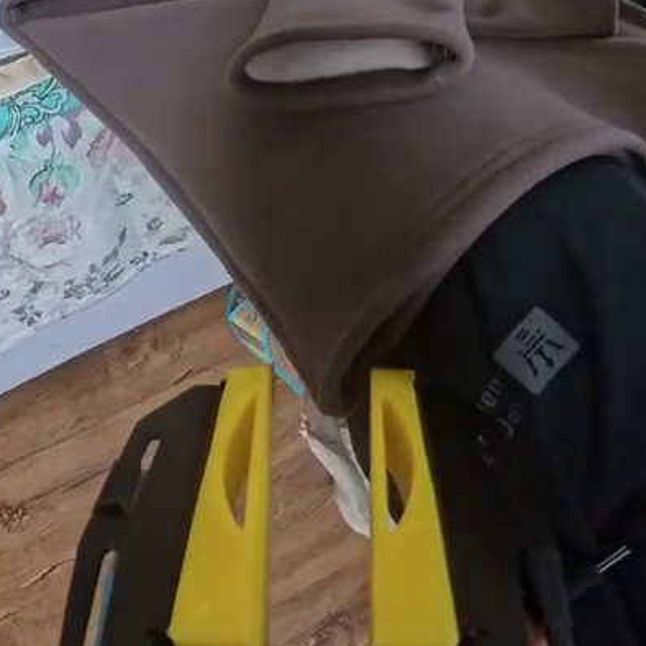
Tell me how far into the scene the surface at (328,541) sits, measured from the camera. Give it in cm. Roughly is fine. 69 cm.
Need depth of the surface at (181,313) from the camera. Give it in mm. 796 mm.
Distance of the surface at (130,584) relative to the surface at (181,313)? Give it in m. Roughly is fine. 0.77 m.
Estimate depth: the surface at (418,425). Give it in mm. 95 mm.
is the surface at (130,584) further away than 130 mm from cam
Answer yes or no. No.
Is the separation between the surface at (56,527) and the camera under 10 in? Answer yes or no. No.
